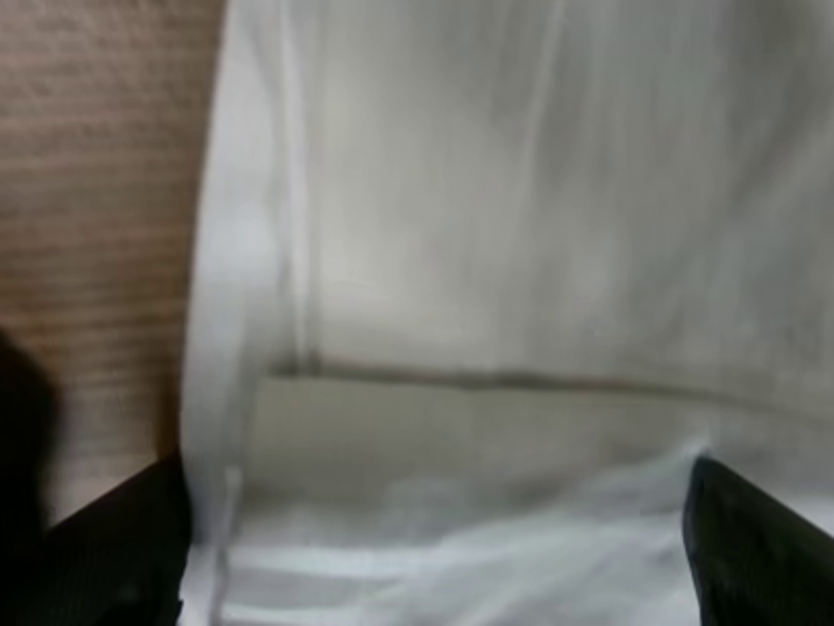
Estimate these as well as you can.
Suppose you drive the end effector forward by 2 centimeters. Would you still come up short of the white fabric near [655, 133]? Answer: No.
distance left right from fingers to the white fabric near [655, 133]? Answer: 2.6 centimeters to the right.
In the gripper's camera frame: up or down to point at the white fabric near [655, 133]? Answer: Up.
